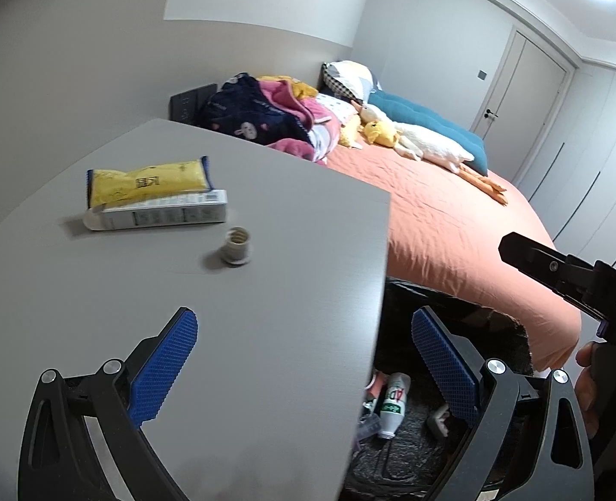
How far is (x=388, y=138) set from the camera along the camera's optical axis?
1.319m

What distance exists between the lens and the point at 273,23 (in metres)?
0.643

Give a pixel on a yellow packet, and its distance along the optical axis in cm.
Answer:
(150, 179), 22.9 cm

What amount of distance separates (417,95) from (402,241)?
230.3cm

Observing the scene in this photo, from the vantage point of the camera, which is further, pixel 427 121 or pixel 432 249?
pixel 427 121

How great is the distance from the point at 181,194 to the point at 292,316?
172 mm

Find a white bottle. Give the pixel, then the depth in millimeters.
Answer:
(395,403), 419 millimeters

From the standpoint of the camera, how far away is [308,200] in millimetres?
349

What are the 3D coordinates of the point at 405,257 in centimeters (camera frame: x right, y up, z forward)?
(32.3, -2.5, 83.5)

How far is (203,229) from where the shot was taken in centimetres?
26.8

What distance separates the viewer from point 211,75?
533 millimetres

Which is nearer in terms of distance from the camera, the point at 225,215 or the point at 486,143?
the point at 225,215

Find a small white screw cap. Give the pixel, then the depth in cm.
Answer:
(236,248), 23.6 cm

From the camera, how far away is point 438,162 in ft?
4.563

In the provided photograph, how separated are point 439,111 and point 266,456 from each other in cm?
307.5

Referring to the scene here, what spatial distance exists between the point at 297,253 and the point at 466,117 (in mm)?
3005

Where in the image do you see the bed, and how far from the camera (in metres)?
(455, 235), 0.937 metres

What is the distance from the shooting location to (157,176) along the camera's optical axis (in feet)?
0.766

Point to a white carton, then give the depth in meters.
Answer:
[163,216], 0.247 meters

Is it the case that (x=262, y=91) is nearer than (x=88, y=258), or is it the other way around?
(x=88, y=258)

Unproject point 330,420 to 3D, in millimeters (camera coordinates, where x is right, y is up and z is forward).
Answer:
(17, -128, 171)

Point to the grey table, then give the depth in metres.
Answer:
[262,313], 0.221 metres

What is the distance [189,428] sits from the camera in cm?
14.0
